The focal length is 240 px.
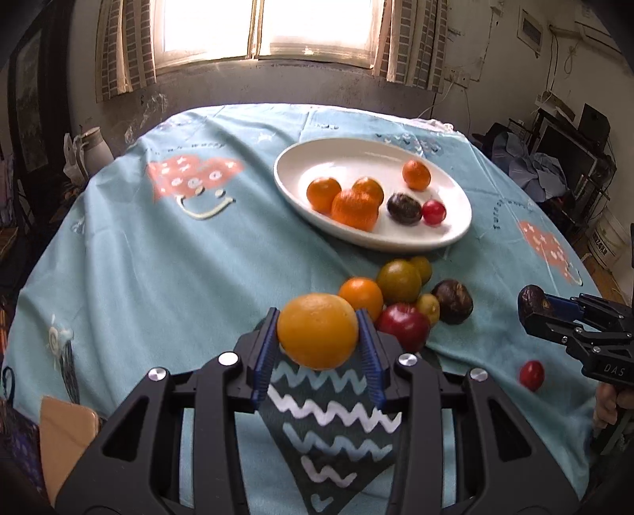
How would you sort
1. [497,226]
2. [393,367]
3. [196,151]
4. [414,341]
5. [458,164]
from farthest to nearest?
1. [458,164]
2. [196,151]
3. [497,226]
4. [414,341]
5. [393,367]

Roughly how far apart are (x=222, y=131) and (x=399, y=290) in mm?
402

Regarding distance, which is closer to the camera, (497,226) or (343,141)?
(497,226)

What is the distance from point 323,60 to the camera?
838 millimetres

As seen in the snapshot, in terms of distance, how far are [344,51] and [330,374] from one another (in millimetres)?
1199

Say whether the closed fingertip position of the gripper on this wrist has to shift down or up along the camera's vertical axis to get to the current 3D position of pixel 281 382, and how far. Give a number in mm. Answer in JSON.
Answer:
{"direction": "down", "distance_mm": 53}

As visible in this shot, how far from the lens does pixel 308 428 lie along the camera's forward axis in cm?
12.3

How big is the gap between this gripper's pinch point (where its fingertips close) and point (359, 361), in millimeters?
62

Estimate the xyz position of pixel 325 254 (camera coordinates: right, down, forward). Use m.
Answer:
(0.008, 0.003, 0.223)

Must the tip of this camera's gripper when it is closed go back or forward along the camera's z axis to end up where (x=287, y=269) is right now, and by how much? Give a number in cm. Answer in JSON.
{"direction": "forward", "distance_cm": 8.4}

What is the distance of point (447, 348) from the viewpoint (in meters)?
0.168

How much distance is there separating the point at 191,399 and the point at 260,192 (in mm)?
246

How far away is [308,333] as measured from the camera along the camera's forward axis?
3.79 inches

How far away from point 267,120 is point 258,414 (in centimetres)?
56.0

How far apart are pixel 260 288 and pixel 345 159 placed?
0.837ft

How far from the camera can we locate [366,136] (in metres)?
0.432

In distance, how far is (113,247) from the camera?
7.47 inches

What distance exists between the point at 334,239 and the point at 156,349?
188 mm

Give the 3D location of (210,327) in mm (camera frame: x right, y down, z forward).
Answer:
(-80, 57, 165)

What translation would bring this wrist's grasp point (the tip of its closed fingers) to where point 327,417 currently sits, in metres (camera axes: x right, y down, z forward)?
(0.007, 0.072, 0.000)

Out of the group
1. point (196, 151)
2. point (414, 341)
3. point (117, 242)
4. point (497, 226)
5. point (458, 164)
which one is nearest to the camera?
point (414, 341)

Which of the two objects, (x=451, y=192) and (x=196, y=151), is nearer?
(x=451, y=192)

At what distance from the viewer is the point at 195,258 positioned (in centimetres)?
20.4

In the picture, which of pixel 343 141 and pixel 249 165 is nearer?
pixel 249 165

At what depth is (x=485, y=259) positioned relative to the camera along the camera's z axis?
244 millimetres

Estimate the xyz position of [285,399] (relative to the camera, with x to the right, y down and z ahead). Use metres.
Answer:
(-0.020, 0.097, 0.137)

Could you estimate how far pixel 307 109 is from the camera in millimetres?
587
